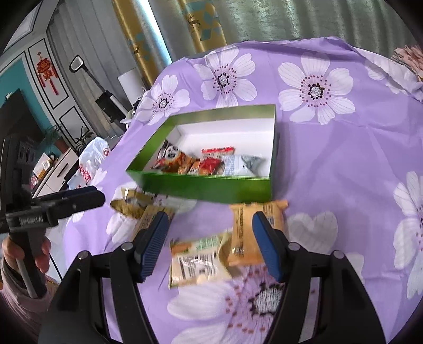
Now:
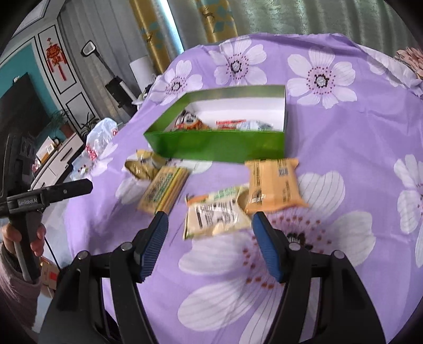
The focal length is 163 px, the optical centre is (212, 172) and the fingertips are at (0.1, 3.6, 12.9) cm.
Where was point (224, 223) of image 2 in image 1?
[207, 275]
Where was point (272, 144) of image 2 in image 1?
[259, 186]
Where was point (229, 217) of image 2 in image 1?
[210, 270]
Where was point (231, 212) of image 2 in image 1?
[213, 265]
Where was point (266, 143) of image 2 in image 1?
[252, 185]
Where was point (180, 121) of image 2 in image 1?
[162, 155]
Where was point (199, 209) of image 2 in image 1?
[182, 260]
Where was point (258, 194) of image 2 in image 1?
[240, 247]
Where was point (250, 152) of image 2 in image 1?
[235, 193]
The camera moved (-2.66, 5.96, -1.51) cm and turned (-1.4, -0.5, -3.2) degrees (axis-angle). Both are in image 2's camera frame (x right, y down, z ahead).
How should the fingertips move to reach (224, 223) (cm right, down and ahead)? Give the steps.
In image 1: (207, 275)
Lens distortion: too large to triangulate
Estimated depth ≈ 18.8 cm
Right of the camera ≈ 1.5 cm
Down from the camera ≈ 6.1 cm
From the fingertips = (right, down, depth) - fingertips = (1.5, 6.1, 18.8) - (0.1, 3.6, 12.9) = (1.4, 2.5, 5.9) cm
Between the fingers? no
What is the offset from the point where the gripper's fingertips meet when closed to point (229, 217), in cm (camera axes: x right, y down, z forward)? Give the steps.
In image 1: (210, 270)
Lens distortion: too large to triangulate
Estimated depth ≈ 18.9 cm
Right of the camera = (x - centre x) × depth / focal length = (229 - 212) × 18.9 / 163 = 2.0 cm
Down from the camera = (y - centre y) × depth / focal length = (217 - 172) × 18.9 / 163 = 5.2 cm
From the fingertips = (right, down, depth) - fingertips = (2.0, 5.2, 18.9) - (0.1, 3.6, 12.9) = (1.9, 1.6, 6.0) cm
Between the fingers? no
